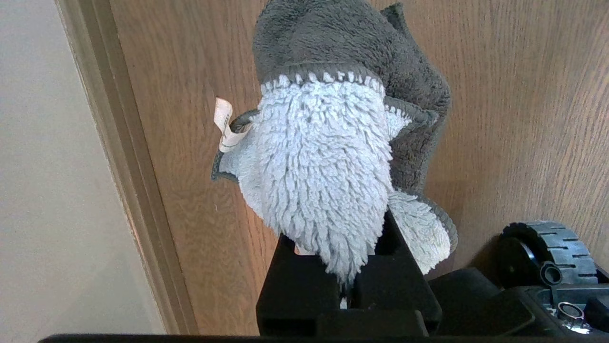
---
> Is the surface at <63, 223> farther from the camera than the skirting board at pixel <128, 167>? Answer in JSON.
{"value": false}
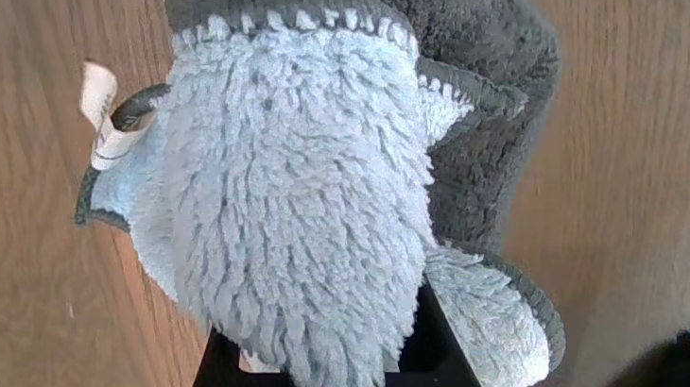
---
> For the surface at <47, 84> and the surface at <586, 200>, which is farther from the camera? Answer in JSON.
{"value": "surface at <586, 200>"}
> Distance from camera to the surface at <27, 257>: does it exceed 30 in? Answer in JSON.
{"value": false}
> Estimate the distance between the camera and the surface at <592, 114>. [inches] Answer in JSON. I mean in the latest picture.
{"value_in": 16.6}
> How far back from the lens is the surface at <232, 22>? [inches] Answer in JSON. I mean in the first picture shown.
{"value_in": 15.9}
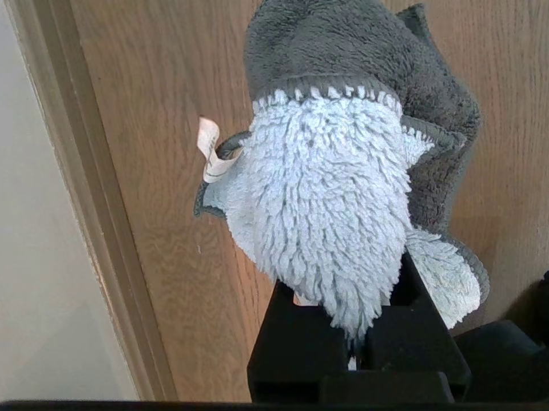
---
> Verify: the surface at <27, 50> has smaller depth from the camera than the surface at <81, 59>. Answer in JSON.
{"value": true}
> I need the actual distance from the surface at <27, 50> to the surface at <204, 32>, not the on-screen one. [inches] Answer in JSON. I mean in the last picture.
{"value_in": 6.6}
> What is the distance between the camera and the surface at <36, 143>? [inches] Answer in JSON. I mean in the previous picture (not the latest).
{"value_in": 14.8}
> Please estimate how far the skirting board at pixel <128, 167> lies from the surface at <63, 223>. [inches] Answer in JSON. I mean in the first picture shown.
{"value_in": 4.4}
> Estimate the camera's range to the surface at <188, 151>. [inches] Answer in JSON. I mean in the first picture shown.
{"value_in": 18.8}
